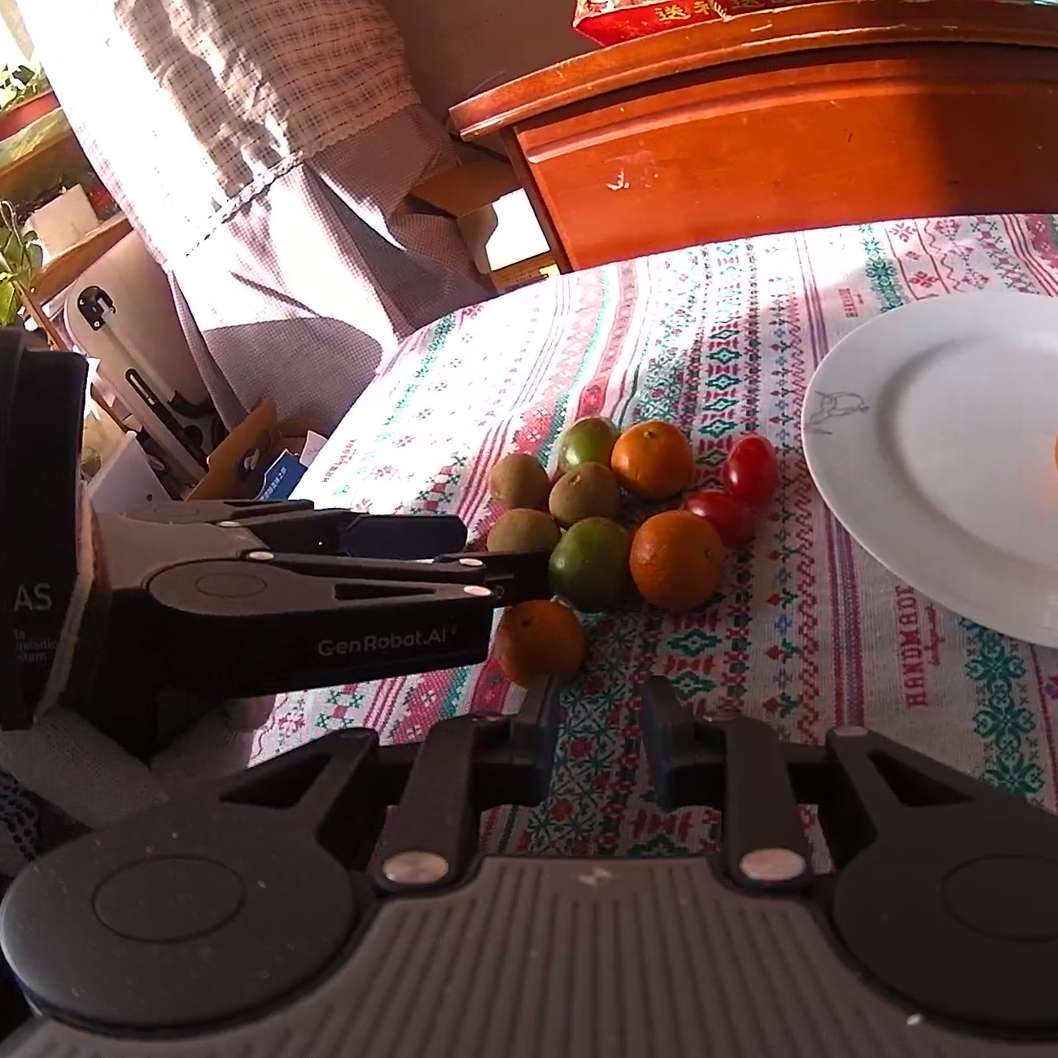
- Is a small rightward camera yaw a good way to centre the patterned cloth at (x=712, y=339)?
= yes
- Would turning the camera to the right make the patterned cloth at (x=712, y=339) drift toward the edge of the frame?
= no
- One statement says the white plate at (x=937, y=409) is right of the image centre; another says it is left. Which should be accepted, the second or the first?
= the first
